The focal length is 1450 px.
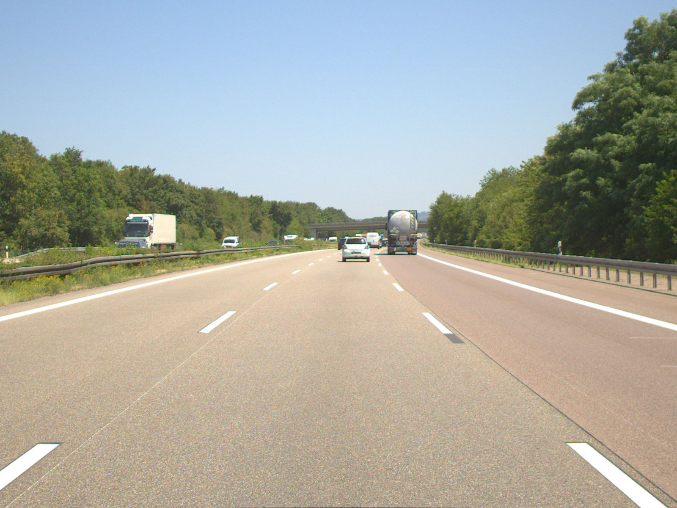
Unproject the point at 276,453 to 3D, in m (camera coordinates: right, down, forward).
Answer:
(-0.43, 1.39, 10.15)

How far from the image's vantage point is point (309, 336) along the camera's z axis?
21.8 meters

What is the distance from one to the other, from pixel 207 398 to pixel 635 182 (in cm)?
6746

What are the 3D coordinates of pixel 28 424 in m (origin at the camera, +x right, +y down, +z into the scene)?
(-2.50, 1.36, 11.68)

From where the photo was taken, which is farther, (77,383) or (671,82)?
(671,82)

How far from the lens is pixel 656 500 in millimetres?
8528

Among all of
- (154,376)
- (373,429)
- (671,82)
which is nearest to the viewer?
(373,429)

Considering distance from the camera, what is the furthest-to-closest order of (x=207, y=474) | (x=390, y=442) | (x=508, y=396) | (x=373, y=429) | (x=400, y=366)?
(x=400, y=366) > (x=508, y=396) > (x=373, y=429) > (x=390, y=442) > (x=207, y=474)

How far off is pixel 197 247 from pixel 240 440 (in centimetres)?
6776

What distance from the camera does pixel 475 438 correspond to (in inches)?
436

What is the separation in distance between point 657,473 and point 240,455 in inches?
111

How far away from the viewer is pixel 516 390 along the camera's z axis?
1442cm

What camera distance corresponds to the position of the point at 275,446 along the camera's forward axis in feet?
34.4

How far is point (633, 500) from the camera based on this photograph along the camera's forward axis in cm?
847

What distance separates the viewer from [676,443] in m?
10.9

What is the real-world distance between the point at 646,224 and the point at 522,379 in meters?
60.0

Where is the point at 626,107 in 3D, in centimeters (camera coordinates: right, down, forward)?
(1562, -791, 7863)

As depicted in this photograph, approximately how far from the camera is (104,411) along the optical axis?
1260 centimetres

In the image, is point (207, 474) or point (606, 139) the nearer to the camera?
point (207, 474)

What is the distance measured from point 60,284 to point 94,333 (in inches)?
614

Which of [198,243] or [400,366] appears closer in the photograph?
[400,366]

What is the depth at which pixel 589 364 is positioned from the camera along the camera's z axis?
17.6m

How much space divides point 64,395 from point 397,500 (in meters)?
6.03
